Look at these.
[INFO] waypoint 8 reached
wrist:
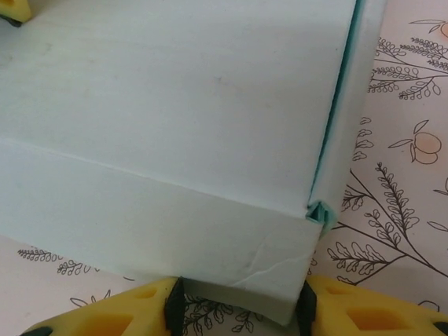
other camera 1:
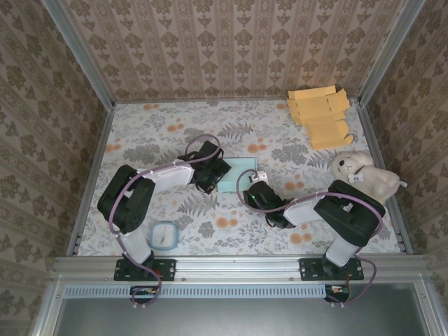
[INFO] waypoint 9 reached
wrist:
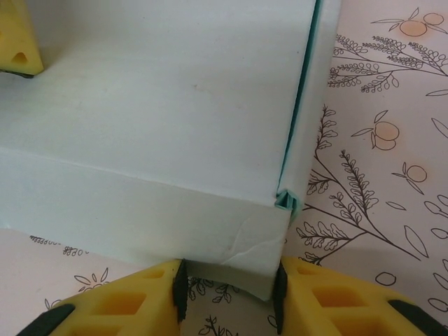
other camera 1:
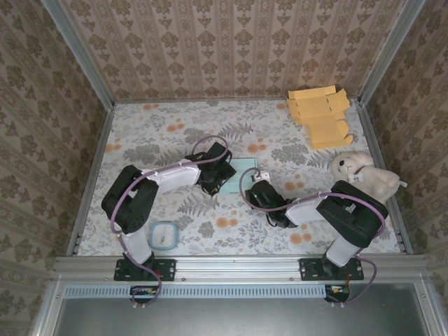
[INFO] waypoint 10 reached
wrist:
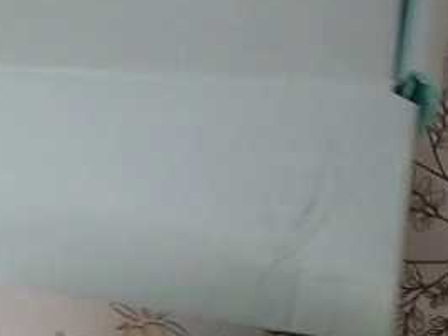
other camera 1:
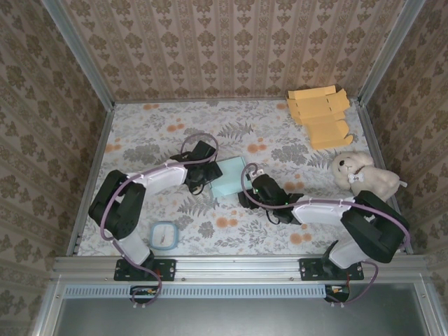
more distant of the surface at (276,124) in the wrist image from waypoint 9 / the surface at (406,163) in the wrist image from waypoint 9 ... The surface at (406,163) in the wrist image from waypoint 9
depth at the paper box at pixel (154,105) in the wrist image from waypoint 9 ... 0.088 metres
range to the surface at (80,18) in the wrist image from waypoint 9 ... 0.111 metres
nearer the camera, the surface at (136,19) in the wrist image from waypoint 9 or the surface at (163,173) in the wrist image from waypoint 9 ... The surface at (163,173) in the wrist image from waypoint 9
